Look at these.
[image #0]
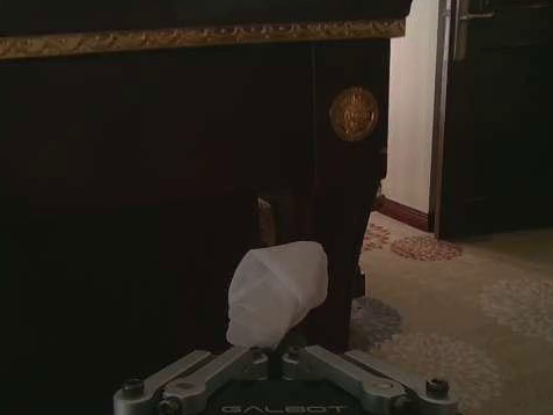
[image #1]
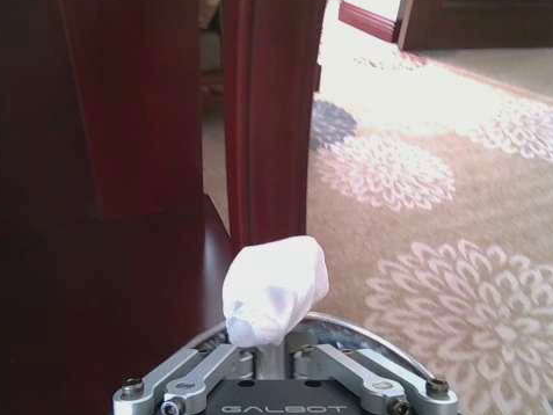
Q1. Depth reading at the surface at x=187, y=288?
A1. about 0.63 m

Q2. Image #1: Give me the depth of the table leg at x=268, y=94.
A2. about 0.35 m

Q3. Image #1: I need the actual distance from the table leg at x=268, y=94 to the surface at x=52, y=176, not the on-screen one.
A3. about 0.45 m

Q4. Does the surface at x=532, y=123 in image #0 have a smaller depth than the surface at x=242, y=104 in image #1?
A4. nope

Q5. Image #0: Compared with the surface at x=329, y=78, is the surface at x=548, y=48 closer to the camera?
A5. nope

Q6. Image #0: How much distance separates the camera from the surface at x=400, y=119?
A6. about 2.27 m

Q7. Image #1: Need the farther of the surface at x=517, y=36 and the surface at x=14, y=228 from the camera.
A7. the surface at x=517, y=36

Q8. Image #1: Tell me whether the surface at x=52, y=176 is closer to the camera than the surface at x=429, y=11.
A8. yep

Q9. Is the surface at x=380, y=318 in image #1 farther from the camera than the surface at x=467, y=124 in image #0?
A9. nope

